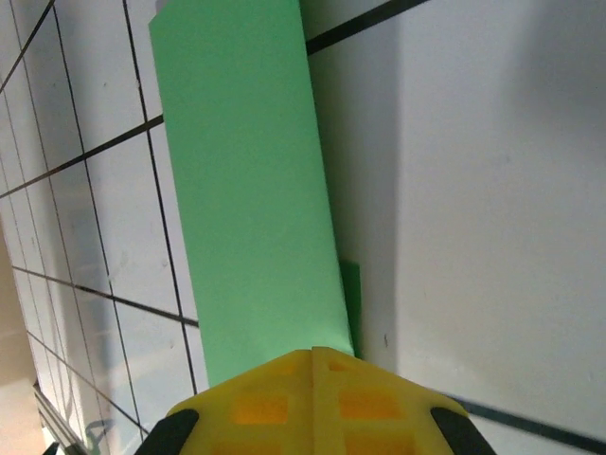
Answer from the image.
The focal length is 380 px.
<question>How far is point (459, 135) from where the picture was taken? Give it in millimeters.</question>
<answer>about 84 mm</answer>
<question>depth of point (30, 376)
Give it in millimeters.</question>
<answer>about 614 mm</answer>
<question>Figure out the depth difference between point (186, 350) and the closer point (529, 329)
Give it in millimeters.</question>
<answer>about 119 mm</answer>
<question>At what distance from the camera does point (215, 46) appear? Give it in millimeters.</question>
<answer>about 133 mm</answer>
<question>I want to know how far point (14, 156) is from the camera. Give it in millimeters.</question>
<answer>about 405 mm</answer>
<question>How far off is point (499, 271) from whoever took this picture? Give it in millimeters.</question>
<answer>about 83 mm</answer>
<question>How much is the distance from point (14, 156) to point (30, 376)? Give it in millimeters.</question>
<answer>about 408 mm</answer>
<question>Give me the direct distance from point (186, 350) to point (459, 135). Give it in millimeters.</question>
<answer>about 174 mm</answer>
